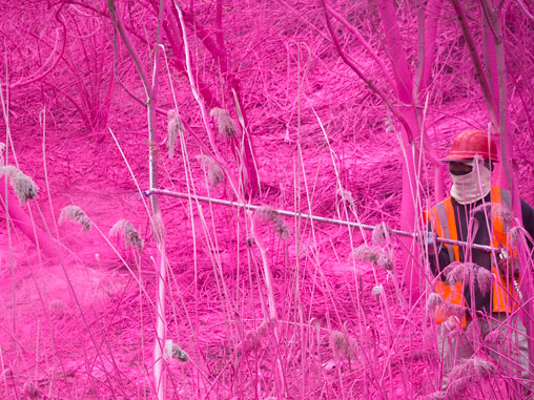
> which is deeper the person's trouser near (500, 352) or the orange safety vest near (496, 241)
The orange safety vest.
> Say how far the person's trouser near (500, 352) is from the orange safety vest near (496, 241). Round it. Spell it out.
Three feet.
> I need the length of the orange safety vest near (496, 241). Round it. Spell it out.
Two feet.
